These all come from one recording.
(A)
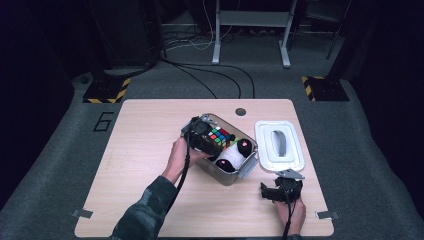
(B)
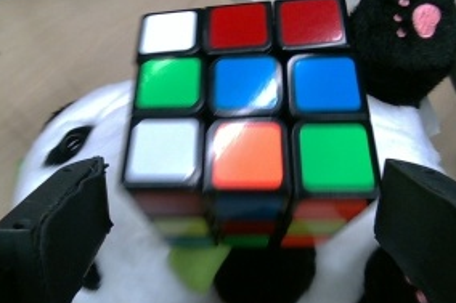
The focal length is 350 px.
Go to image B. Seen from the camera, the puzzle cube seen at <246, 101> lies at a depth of nine centimetres.
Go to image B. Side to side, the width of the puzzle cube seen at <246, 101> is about two centimetres.
